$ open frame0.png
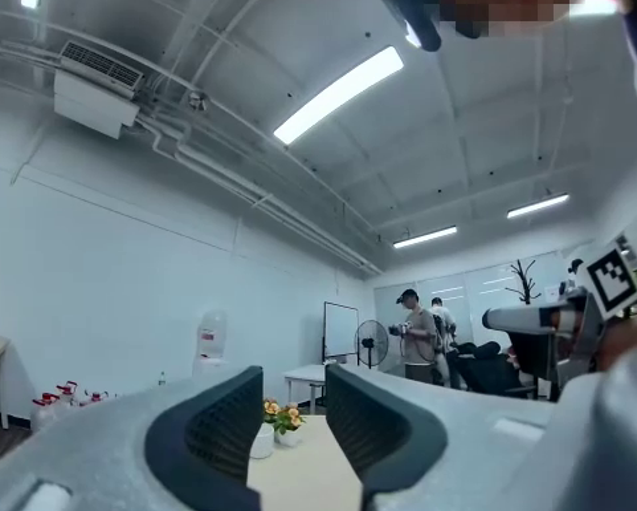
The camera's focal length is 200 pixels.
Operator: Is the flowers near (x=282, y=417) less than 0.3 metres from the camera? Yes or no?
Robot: no
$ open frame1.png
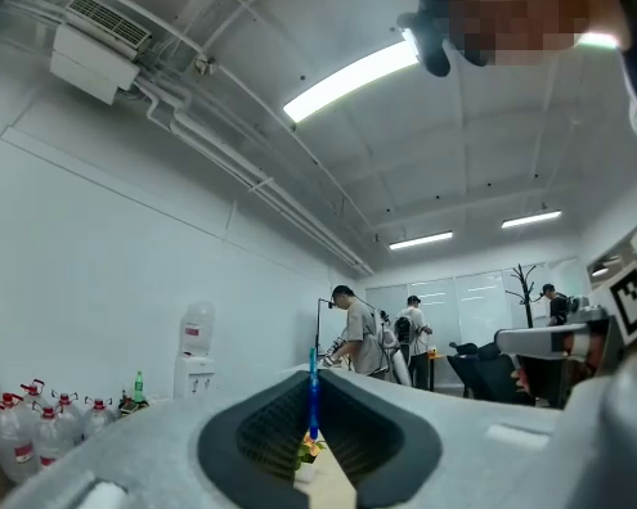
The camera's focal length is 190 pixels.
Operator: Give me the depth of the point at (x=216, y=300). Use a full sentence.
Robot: The z-distance from the camera to the point at (x=216, y=300) is 1.89 metres.
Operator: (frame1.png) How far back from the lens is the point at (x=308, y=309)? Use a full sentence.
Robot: In camera coordinates, the point at (x=308, y=309) has a depth of 3.23 metres.
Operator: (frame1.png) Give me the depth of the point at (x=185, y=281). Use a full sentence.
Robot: The point at (x=185, y=281) appears at a camera distance of 1.65 metres.
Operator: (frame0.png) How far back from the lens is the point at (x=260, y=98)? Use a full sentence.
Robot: The estimated depth of the point at (x=260, y=98) from the camera is 1.98 metres.
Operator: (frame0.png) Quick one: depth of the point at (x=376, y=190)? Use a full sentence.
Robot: From the lens, the point at (x=376, y=190) is about 3.81 metres away.
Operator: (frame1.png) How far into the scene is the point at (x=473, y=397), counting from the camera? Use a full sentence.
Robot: Measured from the camera, the point at (x=473, y=397) is 1.35 metres away.
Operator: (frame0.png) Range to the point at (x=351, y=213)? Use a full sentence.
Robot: The point at (x=351, y=213) appears at a camera distance of 4.33 metres.
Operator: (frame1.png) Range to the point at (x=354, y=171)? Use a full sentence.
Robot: The camera sees the point at (x=354, y=171) at a depth of 3.09 metres.
